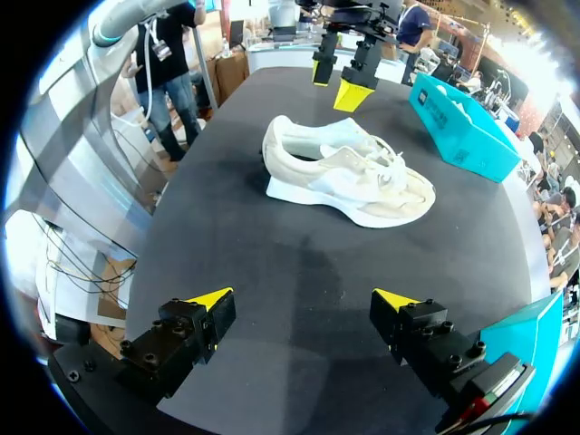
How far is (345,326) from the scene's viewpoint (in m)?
0.22

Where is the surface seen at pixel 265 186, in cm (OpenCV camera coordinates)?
(-6.6, -6.4, 32.4)

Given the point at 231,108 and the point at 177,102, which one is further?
the point at 177,102

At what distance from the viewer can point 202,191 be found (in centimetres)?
31.8

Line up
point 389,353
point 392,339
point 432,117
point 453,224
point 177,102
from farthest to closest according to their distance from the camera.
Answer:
point 177,102, point 432,117, point 453,224, point 389,353, point 392,339

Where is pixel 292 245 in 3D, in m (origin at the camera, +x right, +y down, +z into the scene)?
(-0.015, 0.032, 0.275)

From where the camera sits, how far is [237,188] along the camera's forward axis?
0.32 m

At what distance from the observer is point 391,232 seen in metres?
0.29

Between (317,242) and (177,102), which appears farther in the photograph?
(177,102)

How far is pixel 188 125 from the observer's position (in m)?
1.08

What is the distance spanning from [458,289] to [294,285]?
0.28 metres

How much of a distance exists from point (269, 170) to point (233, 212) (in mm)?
95

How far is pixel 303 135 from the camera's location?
0.893 ft

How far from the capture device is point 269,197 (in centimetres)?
31.3

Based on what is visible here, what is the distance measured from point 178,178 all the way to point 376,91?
0.71 metres

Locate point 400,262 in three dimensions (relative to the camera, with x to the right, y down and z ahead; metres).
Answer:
(0.150, 0.061, 0.263)

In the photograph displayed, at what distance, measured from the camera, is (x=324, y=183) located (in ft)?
0.81

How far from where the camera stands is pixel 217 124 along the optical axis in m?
0.42

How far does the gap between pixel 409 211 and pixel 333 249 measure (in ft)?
0.43

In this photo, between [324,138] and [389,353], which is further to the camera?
[324,138]

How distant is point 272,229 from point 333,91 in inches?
20.57

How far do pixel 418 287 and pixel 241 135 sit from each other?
46.7 centimetres

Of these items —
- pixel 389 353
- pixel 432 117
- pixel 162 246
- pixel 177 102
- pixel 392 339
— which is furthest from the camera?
pixel 177 102
